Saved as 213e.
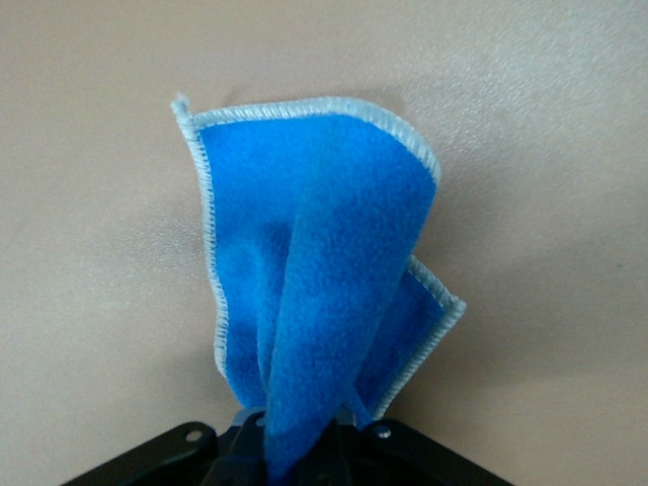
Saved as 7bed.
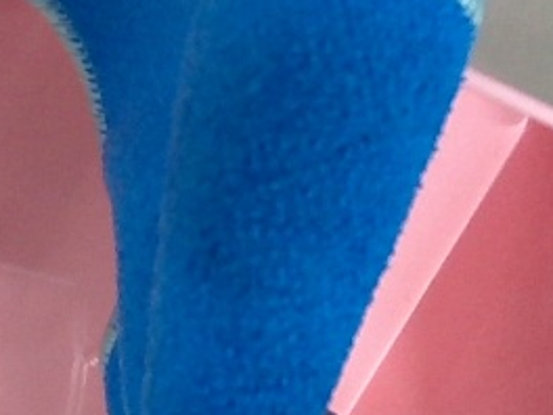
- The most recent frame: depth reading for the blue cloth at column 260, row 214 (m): 0.100
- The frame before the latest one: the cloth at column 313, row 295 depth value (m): 0.104
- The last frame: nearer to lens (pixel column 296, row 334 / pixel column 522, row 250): pixel column 296, row 334
